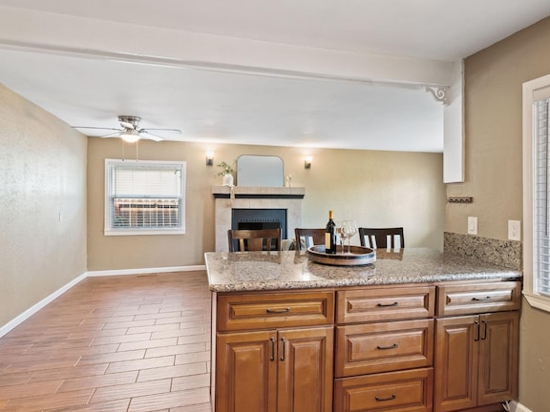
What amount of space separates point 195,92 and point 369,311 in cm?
259

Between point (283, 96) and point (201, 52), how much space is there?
1.34 metres

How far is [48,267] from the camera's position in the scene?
13.8ft

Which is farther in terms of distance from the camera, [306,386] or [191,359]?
[191,359]

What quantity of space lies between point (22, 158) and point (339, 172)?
16.7 ft

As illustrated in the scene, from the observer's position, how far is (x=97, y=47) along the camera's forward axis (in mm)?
2034

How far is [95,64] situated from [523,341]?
11.7ft

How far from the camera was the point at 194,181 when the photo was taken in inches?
239

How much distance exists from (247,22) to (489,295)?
222 centimetres

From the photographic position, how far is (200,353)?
288 centimetres

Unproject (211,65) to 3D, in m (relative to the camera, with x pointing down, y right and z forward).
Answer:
(-0.95, -0.43, 2.25)

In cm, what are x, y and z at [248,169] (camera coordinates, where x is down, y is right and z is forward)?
(-69, -48, 622)

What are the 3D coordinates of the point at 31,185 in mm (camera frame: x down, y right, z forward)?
(-226, -2665, 3704)

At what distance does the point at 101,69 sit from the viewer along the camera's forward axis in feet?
8.91

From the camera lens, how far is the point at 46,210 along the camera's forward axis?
408cm

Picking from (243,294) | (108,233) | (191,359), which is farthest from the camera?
(108,233)

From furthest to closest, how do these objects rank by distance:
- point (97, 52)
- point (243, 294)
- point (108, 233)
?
point (108, 233), point (97, 52), point (243, 294)

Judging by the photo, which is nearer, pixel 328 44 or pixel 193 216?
pixel 328 44

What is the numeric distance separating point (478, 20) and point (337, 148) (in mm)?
4661

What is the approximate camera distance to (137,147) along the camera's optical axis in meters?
5.82

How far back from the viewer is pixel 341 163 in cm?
673

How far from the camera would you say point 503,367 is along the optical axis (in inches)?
80.1
